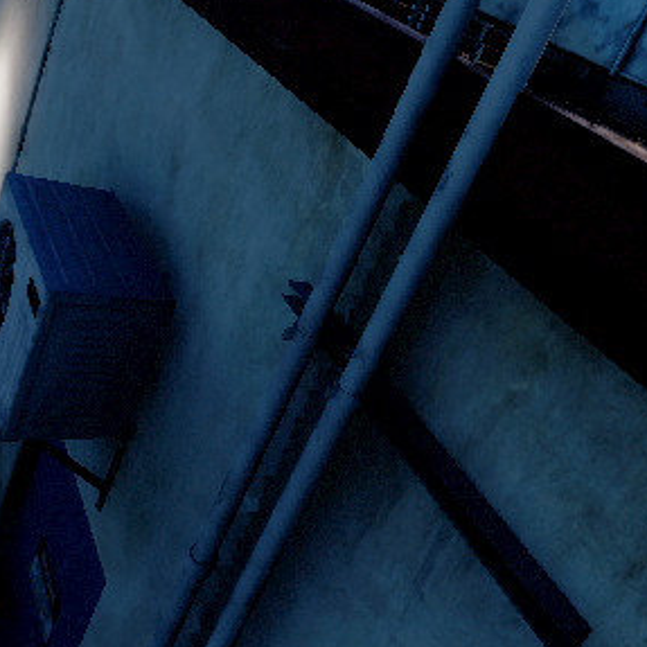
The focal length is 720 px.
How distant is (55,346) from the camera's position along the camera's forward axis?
2.18 metres

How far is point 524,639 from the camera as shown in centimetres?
121

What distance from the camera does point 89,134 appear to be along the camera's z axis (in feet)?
10.7

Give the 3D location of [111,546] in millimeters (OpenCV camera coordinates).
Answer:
(-715, 758, 2633)

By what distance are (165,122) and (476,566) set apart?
1.92m

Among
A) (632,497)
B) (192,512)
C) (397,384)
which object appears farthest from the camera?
(192,512)

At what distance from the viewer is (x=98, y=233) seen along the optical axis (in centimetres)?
247

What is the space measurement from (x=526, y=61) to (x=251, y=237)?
3.48 feet

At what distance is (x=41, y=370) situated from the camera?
2.21 metres

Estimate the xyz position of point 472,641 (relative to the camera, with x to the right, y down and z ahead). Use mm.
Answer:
(269, 557, 1299)

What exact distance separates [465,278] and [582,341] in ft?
0.95

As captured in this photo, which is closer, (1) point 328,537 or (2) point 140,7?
(1) point 328,537

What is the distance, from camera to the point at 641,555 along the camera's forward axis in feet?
3.44

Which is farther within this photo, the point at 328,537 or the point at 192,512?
the point at 192,512

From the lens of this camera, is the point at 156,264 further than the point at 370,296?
Yes

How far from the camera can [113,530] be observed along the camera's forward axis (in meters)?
2.63

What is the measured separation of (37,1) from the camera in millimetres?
4262

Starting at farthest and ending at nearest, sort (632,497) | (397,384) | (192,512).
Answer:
(192,512) > (397,384) > (632,497)

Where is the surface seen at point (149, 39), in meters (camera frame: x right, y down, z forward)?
(-0.66, -1.11, 2.79)

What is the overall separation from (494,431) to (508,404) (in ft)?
0.19

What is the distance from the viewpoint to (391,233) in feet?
5.10

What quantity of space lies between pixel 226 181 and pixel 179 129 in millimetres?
442

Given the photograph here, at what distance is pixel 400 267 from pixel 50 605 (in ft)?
8.72
